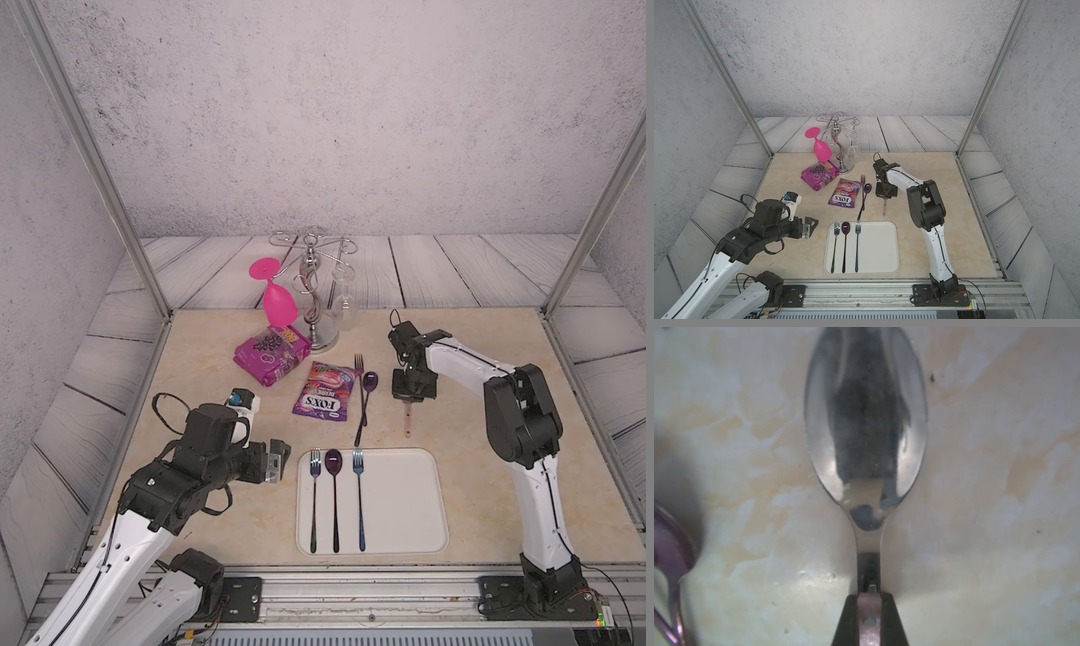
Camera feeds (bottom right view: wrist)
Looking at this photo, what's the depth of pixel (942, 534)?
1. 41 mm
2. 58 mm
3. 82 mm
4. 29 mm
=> 3. 82 mm
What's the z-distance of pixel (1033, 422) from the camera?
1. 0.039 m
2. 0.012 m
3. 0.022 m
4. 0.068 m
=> 4. 0.068 m
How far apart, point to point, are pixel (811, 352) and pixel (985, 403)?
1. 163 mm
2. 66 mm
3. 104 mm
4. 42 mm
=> 2. 66 mm
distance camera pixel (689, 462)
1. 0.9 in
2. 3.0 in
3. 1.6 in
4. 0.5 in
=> 2. 3.0 in
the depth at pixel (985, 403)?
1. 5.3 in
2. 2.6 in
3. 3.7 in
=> 2. 2.6 in
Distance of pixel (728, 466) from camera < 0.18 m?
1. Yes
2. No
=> 1. Yes
